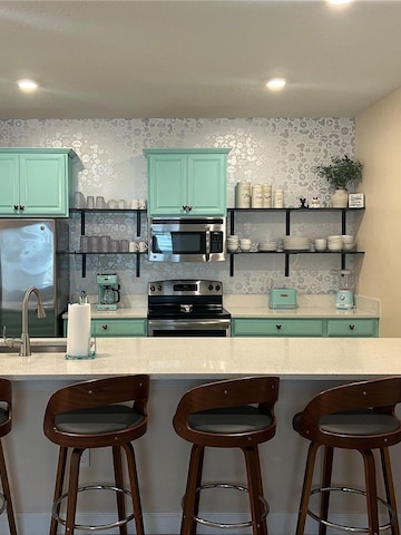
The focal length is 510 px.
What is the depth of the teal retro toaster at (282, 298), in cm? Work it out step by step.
Endpoints: (269, 298), (297, 298)
Actual size ≈ 25.8 cm
Size in pixels = 297 - 269 = 28 px
Distance from the camera = focal length × actual size / size in pixels = 510 × 25.8 / 28 = 469.9 cm
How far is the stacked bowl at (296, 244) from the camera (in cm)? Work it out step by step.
Endpoints: (282, 243), (310, 243)
Actual size ≈ 25.7 cm
Size in pixels = 310 - 282 = 28 px
Distance from the camera = focal length × actual size / size in pixels = 510 × 25.7 / 28 = 468.1 cm
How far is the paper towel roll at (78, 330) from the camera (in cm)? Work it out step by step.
Endpoints: (78, 303), (78, 357)
Actual size ≈ 26.3 cm
Size in pixels = 357 - 303 = 54 px
Distance from the camera = focal length × actual size / size in pixels = 510 × 26.3 / 54 = 248.4 cm
